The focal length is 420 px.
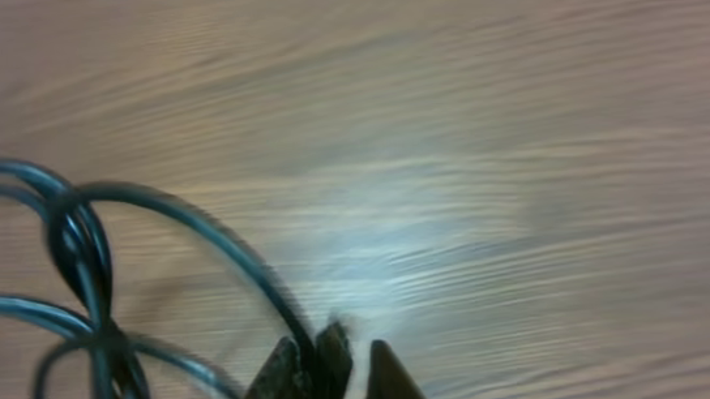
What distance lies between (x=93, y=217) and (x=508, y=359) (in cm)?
33.5

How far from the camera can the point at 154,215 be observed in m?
0.334

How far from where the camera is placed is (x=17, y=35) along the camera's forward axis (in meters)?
0.396

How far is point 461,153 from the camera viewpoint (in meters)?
0.334

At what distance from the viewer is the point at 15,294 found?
0.323m

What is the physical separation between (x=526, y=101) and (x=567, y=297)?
0.156 m

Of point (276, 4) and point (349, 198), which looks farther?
point (276, 4)

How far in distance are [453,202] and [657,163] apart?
0.513ft

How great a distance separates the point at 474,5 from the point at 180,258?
1.068ft

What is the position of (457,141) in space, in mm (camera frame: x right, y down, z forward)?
(81, -46, 337)

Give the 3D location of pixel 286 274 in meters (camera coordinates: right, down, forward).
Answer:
(-0.051, 0.056, 0.315)

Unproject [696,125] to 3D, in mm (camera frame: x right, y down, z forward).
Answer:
(262, -57, 329)

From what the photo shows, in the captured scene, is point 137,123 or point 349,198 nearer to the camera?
point 349,198

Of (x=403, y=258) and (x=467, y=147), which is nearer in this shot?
(x=403, y=258)

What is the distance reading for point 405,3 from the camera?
37.8 cm

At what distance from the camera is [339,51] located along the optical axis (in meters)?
0.367

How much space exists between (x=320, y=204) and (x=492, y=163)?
0.137 meters

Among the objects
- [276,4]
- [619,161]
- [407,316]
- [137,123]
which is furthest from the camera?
[276,4]

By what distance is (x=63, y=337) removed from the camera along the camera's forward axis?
12.25 inches

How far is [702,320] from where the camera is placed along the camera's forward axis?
289 mm

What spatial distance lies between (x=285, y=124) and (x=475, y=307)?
20.6cm

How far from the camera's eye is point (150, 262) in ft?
1.062

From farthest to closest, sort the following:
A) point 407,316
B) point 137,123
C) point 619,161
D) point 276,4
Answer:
1. point 276,4
2. point 137,123
3. point 619,161
4. point 407,316
